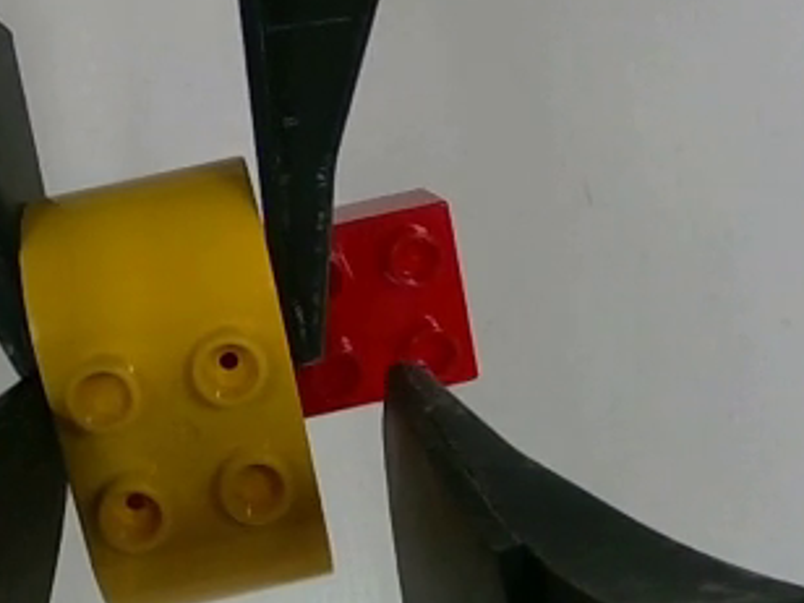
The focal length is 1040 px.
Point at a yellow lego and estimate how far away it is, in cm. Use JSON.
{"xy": [150, 291], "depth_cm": 13.1}
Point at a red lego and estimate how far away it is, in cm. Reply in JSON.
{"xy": [395, 270], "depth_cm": 16.7}
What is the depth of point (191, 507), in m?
0.135
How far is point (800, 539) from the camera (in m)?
0.395
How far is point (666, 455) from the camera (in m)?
0.402
